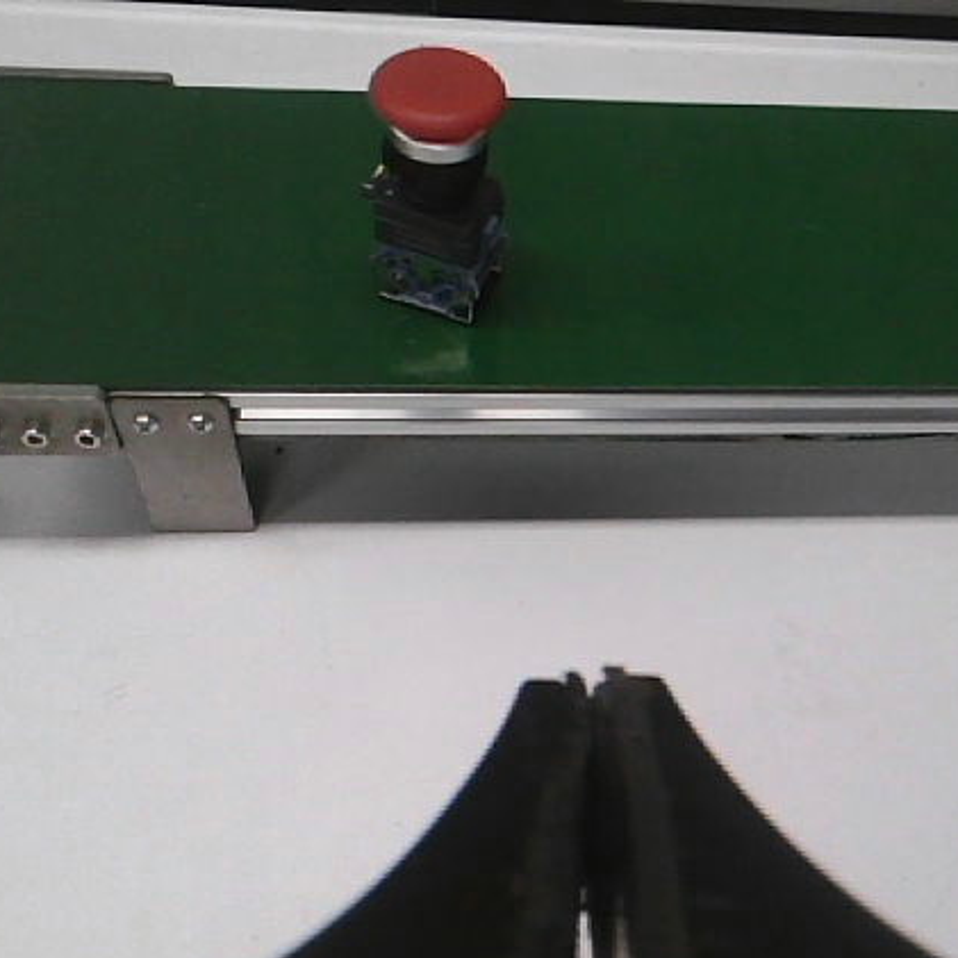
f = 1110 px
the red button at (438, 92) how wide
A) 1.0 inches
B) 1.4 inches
B) 1.4 inches
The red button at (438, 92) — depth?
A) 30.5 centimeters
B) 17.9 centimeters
A) 30.5 centimeters
